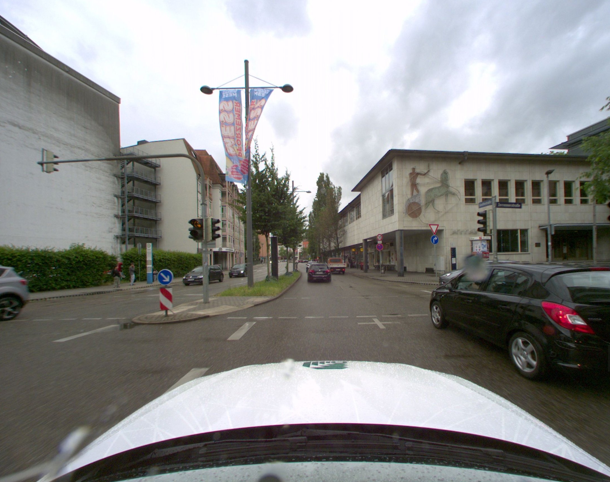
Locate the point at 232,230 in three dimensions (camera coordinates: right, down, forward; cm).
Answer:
(-1470, -205, 5717)

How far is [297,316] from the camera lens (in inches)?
298

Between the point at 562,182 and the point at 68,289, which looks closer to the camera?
the point at 68,289

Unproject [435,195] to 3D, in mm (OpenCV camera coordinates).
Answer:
(10856, -3716, 22084)

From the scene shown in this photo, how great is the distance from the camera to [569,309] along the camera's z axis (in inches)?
108

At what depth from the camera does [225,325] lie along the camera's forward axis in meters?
6.78

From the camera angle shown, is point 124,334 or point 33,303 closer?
point 124,334

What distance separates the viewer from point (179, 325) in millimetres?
7080

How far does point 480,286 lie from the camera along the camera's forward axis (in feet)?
15.2

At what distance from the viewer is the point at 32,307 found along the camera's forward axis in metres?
8.95

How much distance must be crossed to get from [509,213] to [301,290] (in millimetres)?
19883

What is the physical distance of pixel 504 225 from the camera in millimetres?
22310

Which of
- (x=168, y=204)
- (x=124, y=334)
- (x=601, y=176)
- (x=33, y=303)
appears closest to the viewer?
(x=124, y=334)

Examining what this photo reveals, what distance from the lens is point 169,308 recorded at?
761cm

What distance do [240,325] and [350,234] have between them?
126 feet

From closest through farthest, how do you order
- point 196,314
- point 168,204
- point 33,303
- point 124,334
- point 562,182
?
point 124,334 < point 196,314 < point 33,303 < point 562,182 < point 168,204

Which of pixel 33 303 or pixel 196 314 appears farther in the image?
pixel 33 303

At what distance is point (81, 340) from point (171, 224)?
44051 millimetres

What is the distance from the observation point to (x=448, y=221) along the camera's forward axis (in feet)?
72.2

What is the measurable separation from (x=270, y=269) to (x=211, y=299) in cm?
629

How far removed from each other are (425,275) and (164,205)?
42046 millimetres

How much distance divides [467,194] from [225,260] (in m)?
53.1

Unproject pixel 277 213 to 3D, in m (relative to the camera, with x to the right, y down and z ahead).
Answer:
(-1.56, -1.59, 16.25)
